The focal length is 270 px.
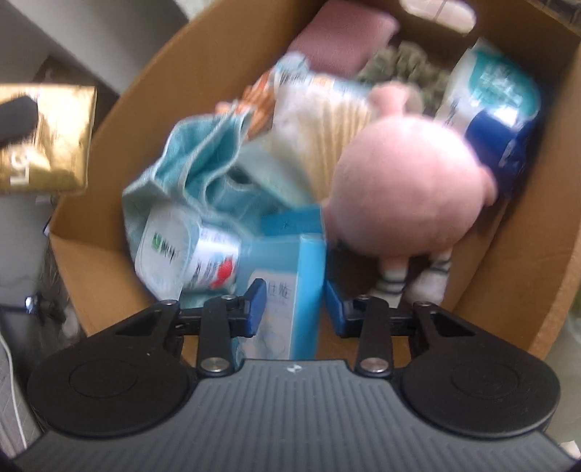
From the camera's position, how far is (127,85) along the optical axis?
22.27 inches

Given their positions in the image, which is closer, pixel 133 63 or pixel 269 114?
pixel 269 114

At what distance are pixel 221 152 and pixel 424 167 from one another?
6.26 inches

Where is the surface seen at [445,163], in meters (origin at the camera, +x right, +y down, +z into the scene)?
(0.086, -0.036, 0.134)

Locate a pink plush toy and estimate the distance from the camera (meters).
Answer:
(410, 200), 0.141 meters

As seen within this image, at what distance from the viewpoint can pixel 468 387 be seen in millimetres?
42

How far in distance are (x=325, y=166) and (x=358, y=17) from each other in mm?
196

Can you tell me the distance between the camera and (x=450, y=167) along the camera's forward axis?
0.134m

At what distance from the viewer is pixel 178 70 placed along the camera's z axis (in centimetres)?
21.5

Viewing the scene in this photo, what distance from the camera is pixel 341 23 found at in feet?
0.810

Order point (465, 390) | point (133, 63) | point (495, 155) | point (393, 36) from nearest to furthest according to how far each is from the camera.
point (465, 390)
point (495, 155)
point (393, 36)
point (133, 63)

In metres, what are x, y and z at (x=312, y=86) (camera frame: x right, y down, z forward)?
(0.015, -0.114, 0.203)

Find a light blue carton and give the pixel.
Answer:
(287, 291)

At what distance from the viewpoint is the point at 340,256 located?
0.221m

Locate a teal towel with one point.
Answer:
(203, 153)

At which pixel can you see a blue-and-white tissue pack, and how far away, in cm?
(498, 105), 15.4 cm

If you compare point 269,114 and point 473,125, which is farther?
point 269,114

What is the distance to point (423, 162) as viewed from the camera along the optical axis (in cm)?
13.7

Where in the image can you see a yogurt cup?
[182,251]

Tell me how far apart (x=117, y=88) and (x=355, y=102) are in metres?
0.689

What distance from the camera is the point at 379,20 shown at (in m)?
0.220
